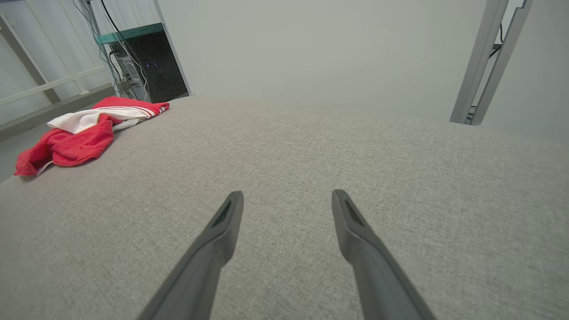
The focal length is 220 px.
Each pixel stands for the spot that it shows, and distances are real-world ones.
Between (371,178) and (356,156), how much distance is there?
3.7 centimetres

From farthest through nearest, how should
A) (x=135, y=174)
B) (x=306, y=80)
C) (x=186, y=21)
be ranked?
(x=186, y=21)
(x=306, y=80)
(x=135, y=174)

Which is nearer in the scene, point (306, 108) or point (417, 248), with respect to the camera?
point (417, 248)

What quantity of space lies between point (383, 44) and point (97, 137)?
59.0 cm

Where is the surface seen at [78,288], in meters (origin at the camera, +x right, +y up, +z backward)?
(-0.150, -0.081, -0.154)

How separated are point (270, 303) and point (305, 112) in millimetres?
286

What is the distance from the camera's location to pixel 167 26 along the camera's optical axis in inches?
32.36

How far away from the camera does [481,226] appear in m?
0.14

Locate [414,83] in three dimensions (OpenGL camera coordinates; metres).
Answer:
(0.308, 0.222, -0.509)

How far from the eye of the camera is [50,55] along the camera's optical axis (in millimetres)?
1557

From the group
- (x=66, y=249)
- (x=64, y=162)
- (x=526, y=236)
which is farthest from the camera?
(x=64, y=162)

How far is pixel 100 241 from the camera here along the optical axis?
18.2cm

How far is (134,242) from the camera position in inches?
6.87

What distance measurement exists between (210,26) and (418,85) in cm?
66.4

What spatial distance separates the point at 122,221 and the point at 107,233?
15 mm

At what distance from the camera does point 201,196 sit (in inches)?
7.97

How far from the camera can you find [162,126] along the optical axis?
0.36m

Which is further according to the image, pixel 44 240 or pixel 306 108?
pixel 306 108

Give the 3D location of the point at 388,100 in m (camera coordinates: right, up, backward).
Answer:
(0.270, 0.200, -0.562)

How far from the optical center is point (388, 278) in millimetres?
65

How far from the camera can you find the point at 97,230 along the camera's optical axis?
193 millimetres

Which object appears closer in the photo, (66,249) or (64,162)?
(66,249)
